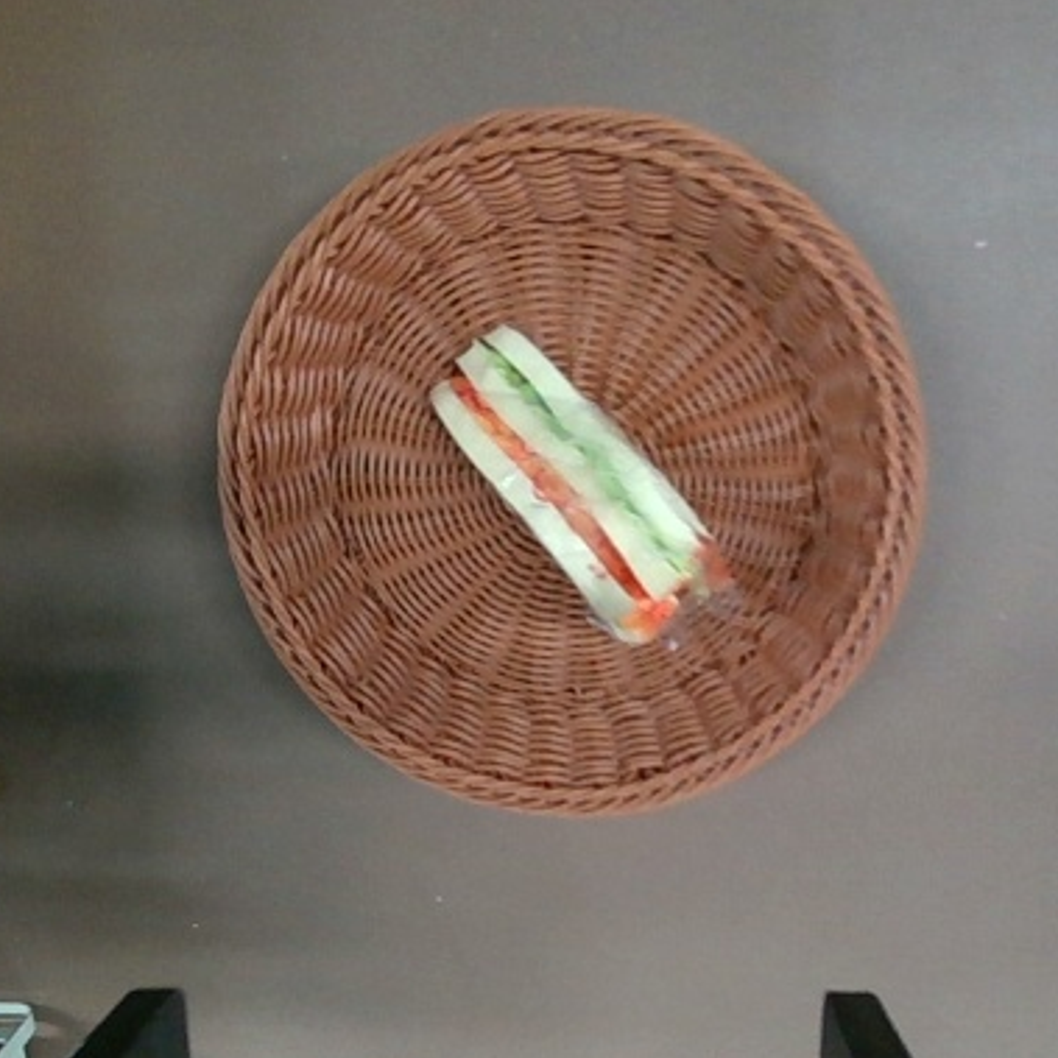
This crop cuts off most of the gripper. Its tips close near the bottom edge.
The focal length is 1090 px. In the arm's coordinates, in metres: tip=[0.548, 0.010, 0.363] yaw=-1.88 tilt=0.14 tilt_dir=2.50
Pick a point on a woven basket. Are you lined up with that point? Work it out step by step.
Woven basket: at (688, 286)
Spot straight below the gripper: (585, 611)
Error right in the picture ≈ 0.040 m
Error up in the picture ≈ 0.116 m
Picture right, in the arm's axes = (cos(yaw), sin(yaw)) = (cos(-1.88), sin(-1.88)) = (-0.304, -0.953)
Picture up, in the arm's axes = (-sin(yaw), cos(yaw)) = (0.953, -0.304)
Move = error right × picture right + error up × picture up = 0.040 × (-0.304, -0.953) + 0.116 × (0.953, -0.304) = (0.098, -0.073) m
Target = tip + move = (0.548, 0.010) + (0.098, -0.073) = (0.646, -0.063) m
Length of the move = √(0.098² + (-0.073)²) = 0.122 m
Lined up (within 0.02 m)? 0.122 ≥ 0.02, so no
